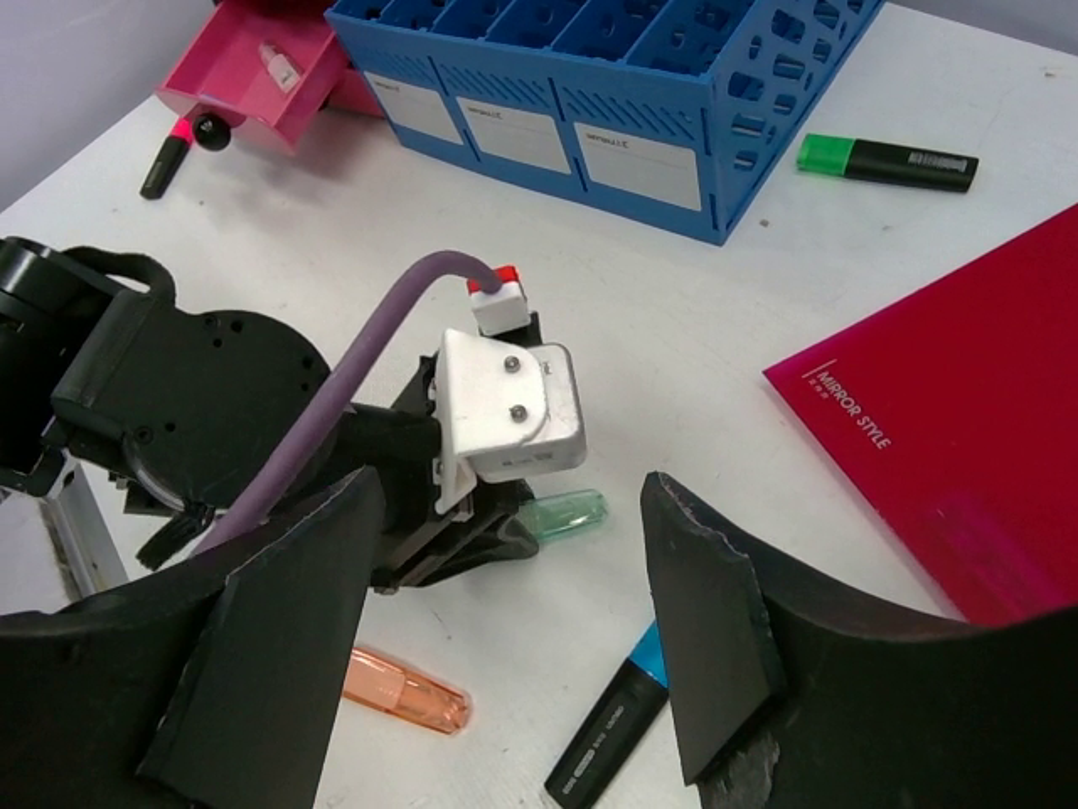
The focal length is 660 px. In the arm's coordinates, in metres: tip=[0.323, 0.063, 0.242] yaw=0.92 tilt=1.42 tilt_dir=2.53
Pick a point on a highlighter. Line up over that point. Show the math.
Highlighter: at (634, 698)
Spot straight below the gripper: (639, 657)
Gap right in the picture ≈ -0.004 m
Gap up in the picture ≈ -0.019 m
Picture right, in the arm's axes = (cos(yaw), sin(yaw)) = (cos(0.92), sin(0.92)) = (0.606, 0.796)
Picture up, in the arm's axes = (-sin(yaw), cos(yaw)) = (-0.796, 0.606)
Move = gap right × picture right + gap up × picture up = -0.004 × (0.606, 0.796) + (-0.019) × (-0.796, 0.606) = (0.013, -0.015) m
Goal = tip + move = (0.323, 0.063) + (0.013, -0.015) = (0.336, 0.048) m
Distance to move = √(0.013² + (-0.015)²) = 0.01985 m
Lined up before moving (within 0.02 m)? 0.01985 < 0.02, so yes
